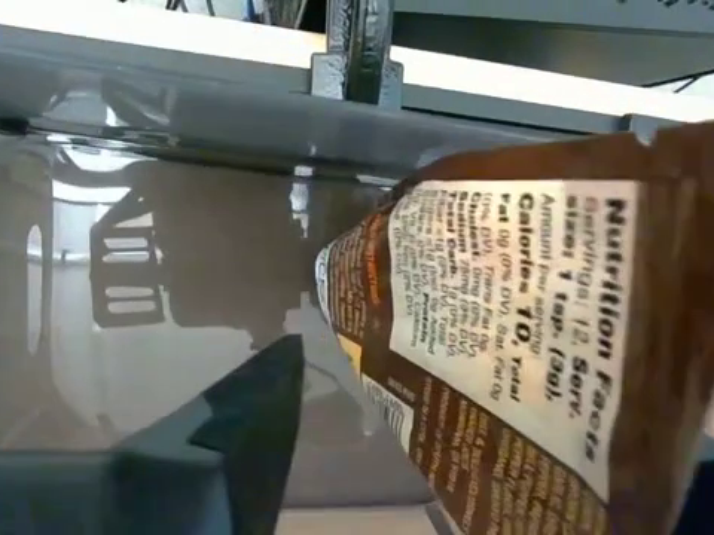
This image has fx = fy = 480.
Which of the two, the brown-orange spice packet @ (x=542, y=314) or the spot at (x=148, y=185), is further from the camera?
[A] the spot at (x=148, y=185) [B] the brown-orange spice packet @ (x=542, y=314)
A
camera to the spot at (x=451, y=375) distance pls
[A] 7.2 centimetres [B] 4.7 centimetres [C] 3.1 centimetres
A
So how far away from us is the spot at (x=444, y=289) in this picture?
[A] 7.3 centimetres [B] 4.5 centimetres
A
